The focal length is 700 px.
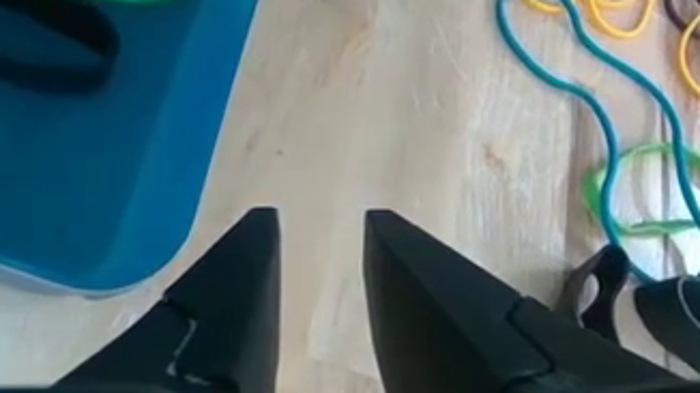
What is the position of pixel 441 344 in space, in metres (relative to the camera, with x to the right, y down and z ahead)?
(0.009, 0.015, 0.075)

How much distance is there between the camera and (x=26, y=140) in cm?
19.2

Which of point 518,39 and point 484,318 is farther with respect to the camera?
point 518,39

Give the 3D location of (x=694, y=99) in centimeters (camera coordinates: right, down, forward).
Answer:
(14.7, -4.2, 31.6)

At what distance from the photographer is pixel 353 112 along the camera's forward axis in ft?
0.795

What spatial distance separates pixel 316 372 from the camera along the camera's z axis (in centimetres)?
21.1

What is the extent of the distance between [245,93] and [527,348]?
17.4 centimetres

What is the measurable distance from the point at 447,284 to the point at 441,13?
209mm

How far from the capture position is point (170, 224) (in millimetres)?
142

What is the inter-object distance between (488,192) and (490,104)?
3.5 centimetres

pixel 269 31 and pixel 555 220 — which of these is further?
pixel 555 220

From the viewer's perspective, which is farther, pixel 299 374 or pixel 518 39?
pixel 518 39

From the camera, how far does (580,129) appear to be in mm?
283

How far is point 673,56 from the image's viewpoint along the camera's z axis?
319 millimetres

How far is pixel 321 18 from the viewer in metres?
0.248

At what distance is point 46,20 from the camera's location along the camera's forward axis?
0.196 m

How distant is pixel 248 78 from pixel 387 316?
0.151m

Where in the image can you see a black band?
(18, 35)
